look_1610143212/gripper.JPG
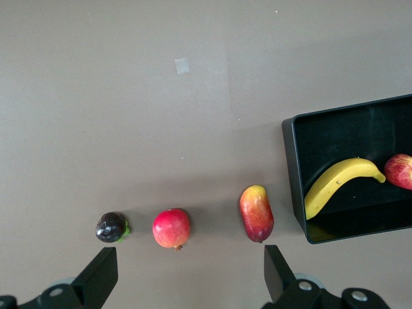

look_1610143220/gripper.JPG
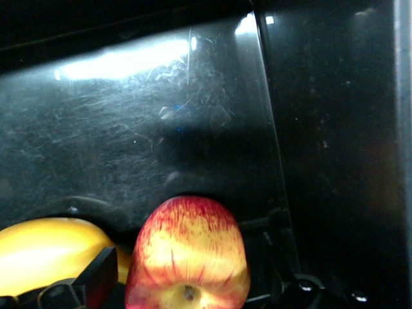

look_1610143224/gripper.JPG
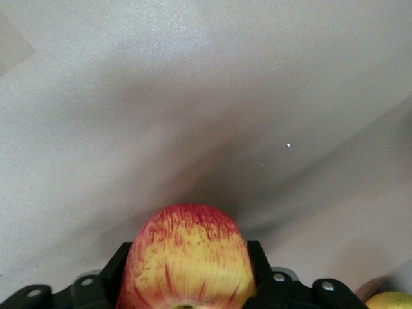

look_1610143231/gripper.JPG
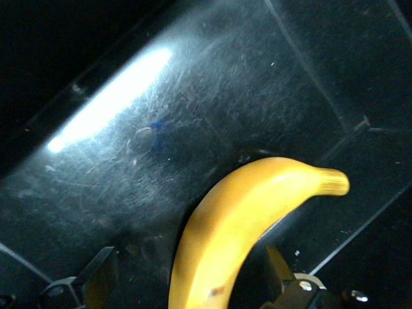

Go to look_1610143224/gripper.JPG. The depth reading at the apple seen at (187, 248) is 0.112 m.
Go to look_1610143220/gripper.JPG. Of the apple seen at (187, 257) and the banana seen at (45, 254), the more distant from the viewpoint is the banana.
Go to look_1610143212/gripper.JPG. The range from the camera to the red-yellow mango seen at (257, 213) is 0.506 m.
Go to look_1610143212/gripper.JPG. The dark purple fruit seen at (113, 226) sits 0.515 m from the camera.
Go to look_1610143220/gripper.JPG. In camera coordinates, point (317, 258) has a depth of 0.159 m.
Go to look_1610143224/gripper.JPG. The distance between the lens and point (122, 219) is 0.152 m.
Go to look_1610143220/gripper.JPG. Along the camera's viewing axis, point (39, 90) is 0.154 m out.
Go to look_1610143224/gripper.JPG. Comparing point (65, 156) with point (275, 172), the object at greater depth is point (275, 172).
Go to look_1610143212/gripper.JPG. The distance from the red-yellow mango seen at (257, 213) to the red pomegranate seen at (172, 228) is 0.174 m.
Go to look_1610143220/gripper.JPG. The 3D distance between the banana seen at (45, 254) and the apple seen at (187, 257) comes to 0.087 m.
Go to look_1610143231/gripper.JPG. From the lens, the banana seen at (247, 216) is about 0.139 m away.
